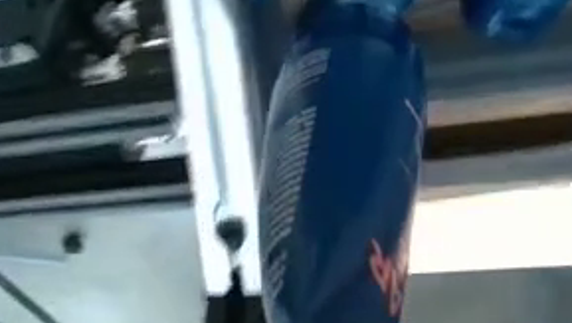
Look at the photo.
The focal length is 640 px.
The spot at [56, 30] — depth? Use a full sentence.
The estimated depth of the spot at [56, 30] from the camera is 0.296 m.
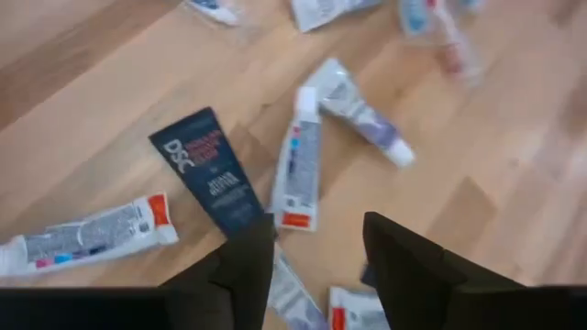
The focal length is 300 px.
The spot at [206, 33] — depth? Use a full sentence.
The estimated depth of the spot at [206, 33] from the camera is 0.221 m.
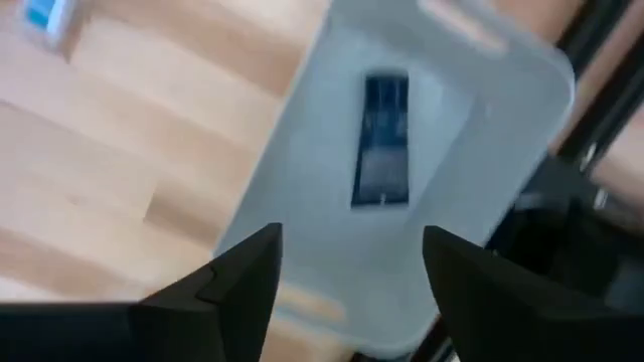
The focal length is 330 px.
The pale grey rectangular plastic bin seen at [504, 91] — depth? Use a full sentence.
The estimated depth of the pale grey rectangular plastic bin seen at [504, 91] from the camera is 0.201 m.
